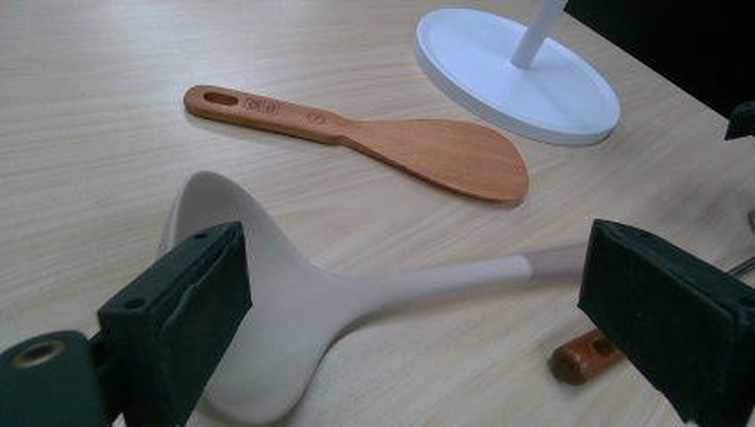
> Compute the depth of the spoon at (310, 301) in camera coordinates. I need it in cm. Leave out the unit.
16.9
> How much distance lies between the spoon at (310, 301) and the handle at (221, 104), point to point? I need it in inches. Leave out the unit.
5.5
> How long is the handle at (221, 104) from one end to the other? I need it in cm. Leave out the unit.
9.6
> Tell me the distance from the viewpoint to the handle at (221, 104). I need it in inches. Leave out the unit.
9.2
